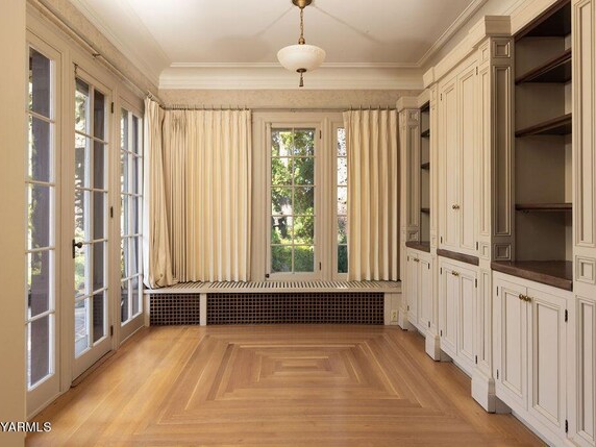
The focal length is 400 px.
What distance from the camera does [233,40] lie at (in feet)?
12.1

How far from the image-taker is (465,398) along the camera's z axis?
2652mm

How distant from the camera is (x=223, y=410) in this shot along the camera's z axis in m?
2.44

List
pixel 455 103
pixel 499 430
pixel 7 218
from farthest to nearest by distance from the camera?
pixel 455 103 → pixel 499 430 → pixel 7 218

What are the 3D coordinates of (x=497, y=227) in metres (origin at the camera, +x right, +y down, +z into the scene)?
(1.23, 0.03, 2.50)

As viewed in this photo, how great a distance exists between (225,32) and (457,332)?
3.16m

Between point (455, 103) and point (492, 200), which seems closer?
point (492, 200)

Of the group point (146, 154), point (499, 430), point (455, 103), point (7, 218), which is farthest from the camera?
point (146, 154)

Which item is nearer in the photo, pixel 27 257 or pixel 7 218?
pixel 7 218

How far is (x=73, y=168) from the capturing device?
271cm

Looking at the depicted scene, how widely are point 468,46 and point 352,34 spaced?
1.25 m

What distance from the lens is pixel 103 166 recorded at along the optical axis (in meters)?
3.24

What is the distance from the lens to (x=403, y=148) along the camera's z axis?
13.5ft

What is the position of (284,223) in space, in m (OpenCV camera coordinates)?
(-0.15, 0.00, 4.65)

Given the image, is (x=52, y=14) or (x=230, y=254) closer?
(x=52, y=14)

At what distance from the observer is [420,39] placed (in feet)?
12.3

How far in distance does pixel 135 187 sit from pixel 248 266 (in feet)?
4.82

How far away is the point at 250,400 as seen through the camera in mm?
2573

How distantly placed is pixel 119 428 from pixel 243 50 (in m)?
3.36

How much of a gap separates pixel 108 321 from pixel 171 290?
0.90 m

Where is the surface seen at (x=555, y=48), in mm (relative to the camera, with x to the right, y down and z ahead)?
(1577, -1071, 2482)

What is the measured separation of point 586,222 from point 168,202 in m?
3.76

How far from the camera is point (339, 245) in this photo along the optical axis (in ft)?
15.2
